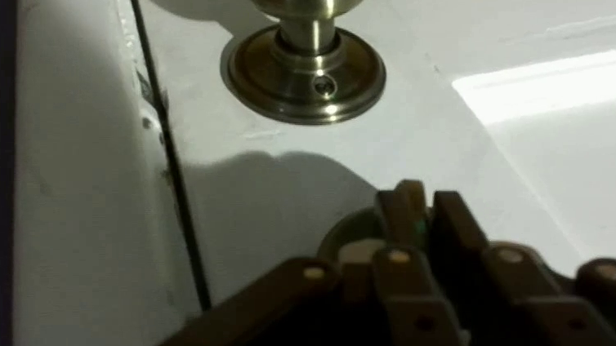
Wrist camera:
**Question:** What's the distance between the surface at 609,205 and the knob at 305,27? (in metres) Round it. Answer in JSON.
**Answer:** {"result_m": 0.15}

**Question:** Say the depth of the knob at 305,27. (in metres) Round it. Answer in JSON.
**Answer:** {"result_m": 0.24}

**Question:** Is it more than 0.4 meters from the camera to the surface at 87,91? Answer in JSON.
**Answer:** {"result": false}

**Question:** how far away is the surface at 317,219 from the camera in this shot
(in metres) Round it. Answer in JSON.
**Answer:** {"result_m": 0.21}

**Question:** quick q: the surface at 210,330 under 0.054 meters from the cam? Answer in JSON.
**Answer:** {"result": false}

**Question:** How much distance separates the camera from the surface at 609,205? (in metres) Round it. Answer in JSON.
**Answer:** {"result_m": 0.25}

